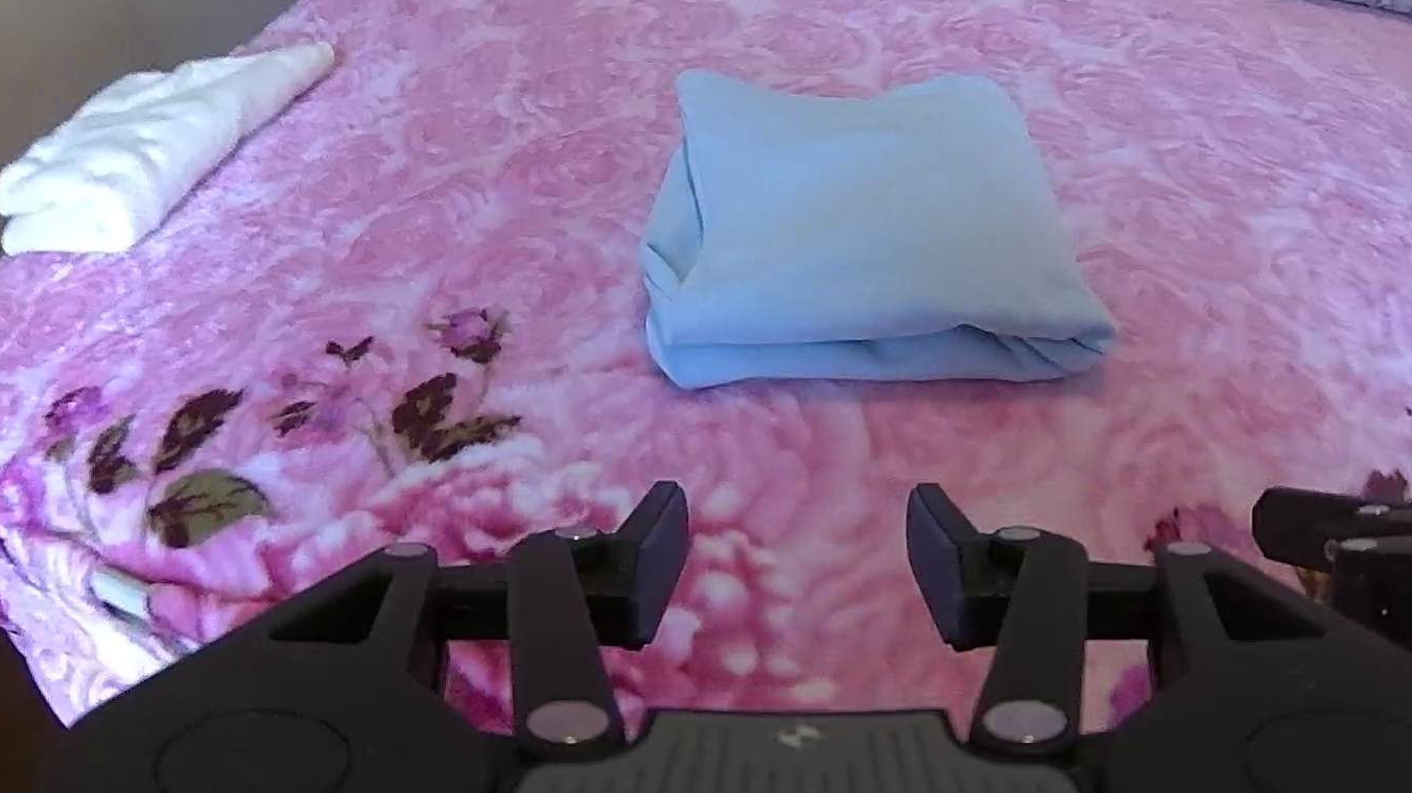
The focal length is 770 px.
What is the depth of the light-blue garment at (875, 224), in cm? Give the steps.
Real size ≈ 22.3 cm
Edge pixels: (647, 231), (1060, 220)
Size in pixels = sqrt((1060 - 647)^2 + (231 - 220)^2) = 413 px
Distance from the camera = focal length * real size / size in pixels = 770 * 22.3 / 413 = 41.6 cm
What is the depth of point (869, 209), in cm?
40.5
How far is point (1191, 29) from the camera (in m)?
0.762
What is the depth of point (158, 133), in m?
0.465
